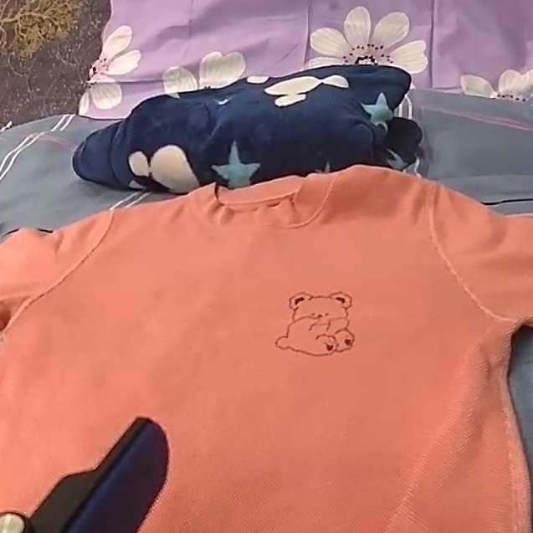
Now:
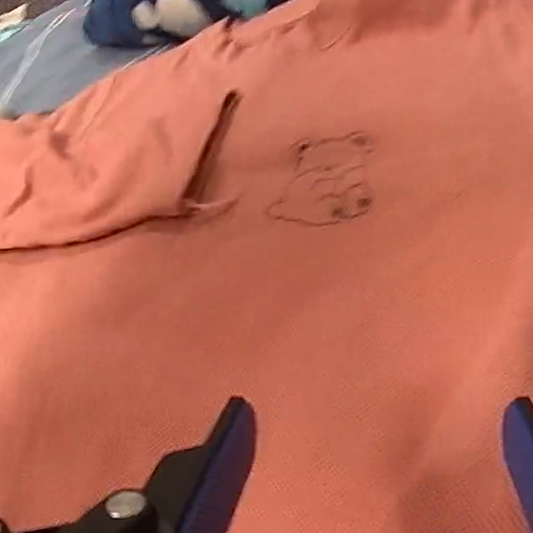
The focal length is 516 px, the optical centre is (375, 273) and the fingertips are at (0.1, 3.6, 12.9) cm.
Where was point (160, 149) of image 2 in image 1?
[170, 284]
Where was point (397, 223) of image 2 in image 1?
[372, 356]
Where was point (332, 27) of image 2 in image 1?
[309, 208]
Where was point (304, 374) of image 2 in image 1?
[312, 459]
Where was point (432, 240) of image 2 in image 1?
[398, 367]
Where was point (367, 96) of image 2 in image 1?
[341, 265]
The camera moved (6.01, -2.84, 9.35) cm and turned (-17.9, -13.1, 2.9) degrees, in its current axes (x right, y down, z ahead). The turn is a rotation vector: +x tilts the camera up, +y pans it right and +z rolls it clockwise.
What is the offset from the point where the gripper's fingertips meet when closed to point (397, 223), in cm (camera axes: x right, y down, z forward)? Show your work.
Same point in image 1: (372, 356)
Lens distortion: small
With the camera's turn undone = (372, 356) rotated by (17.9, 13.1, -2.9) degrees = (493, 190)
Disparity in x = 493 - 397 = 96 px
Pixels from centre = 493 - 375 = 118 px
Depth = (focal length * move right - pixels from centre * move ahead) / disparity = (516 * 6.01 - 118 * 9.35) / 96 = (3101.16 - 1103.3) / 96 = 1997.86 / 96 = 20.8 cm
Right of the camera = (x - centre x) * depth / focal length = (397 - 375) * 20.8 / 516 = 0.9 cm
Down from the camera = (y - centre y) * depth / focal length = (223 - 273) * 20.8 / 516 = -2.0 cm
From the fingertips = (right, down, depth) - fingertips = (0.9, -2.0, 20.8) - (0.1, 3.6, 12.9) = (0.8, -5.6, 7.9) cm
Between the fingers? no
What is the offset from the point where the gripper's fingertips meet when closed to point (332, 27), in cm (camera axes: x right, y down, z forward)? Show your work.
Same point in image 1: (309, 208)
Lens distortion: significant, but it mostly cancels in the depth
With the camera's turn undone = (309, 208) rotated by (17.9, 13.1, -2.9) degrees = (420, 32)
Disparity in x = 420 - 332 = 88 px
Pixels from centre = 420 - 375 = 45 px
Depth = (focal length * move right - pixels from centre * move ahead) / disparity = (516 * 6.01 - 45 * 9.35) / 88 = (3101.16 - 420.75) / 88 = 2680.41 / 88 = 30.5 cm
Right of the camera ≈ -2.7 cm
Down from the camera ≈ -15.9 cm
From the fingertips = (right, down, depth) - fingertips = (-2.7, -15.9, 30.5) - (0.1, 3.6, 12.9) = (-2.8, -19.5, 17.6) cm
Between the fingers? no
